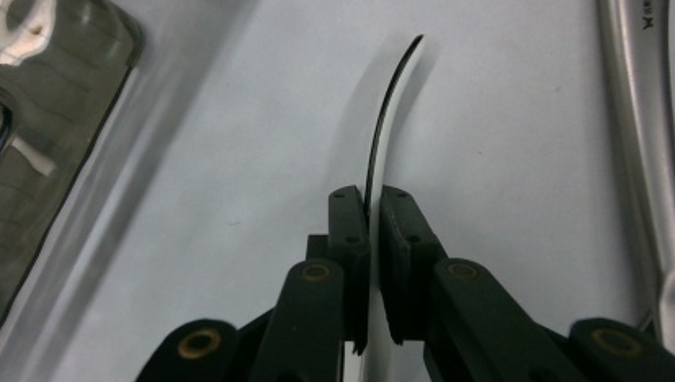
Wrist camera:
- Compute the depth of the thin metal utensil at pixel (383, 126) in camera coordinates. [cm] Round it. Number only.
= 11
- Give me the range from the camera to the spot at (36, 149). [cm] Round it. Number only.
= 10
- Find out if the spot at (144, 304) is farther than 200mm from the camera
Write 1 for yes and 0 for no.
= 0
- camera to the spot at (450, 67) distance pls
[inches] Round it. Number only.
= 4
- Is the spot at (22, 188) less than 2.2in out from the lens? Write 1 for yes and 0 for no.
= 0
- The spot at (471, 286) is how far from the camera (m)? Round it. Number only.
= 0.07
